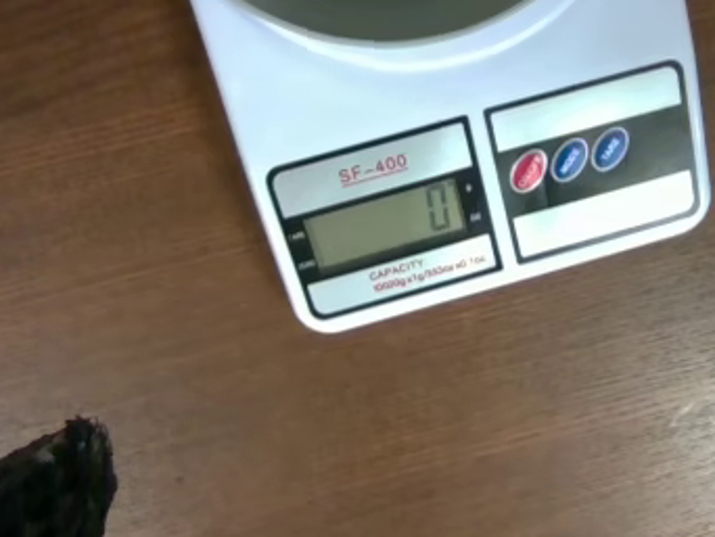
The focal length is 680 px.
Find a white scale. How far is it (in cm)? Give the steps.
Position in the image: (452, 178)
Endpoints: (242, 152), (691, 45)
Apparent size = sqrt((691 - 242)^2 + (152 - 45)^2) = 462 px
Real size: about 15.1 cm
Depth = focal length * real size / apparent size = 680 * 15.1 / 462 = 22.2 cm
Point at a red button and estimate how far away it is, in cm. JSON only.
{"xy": [532, 166], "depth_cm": 22.9}
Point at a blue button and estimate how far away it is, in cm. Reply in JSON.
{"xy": [611, 145], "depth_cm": 23.0}
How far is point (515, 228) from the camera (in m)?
0.235
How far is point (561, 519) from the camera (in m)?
0.277
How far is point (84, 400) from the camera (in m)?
0.248
